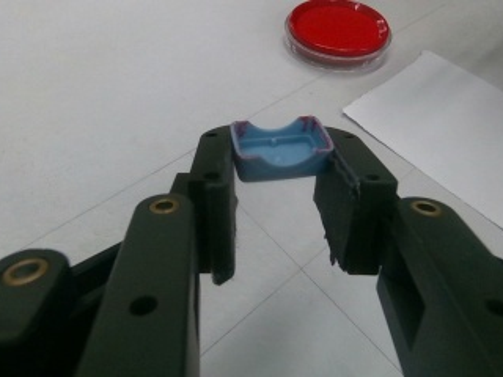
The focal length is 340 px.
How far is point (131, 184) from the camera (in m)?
0.18
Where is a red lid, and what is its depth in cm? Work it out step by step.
Position in the image: (340, 27)
Endpoints: (288, 28), (389, 28)
Size in pixels = 389 - 288 = 101 px
Actual size ~ 7.7 cm
Depth = focal length * actual size / size in pixels = 340 * 7.7 / 101 = 25.9 cm
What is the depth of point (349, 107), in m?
0.22
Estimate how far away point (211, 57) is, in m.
0.25
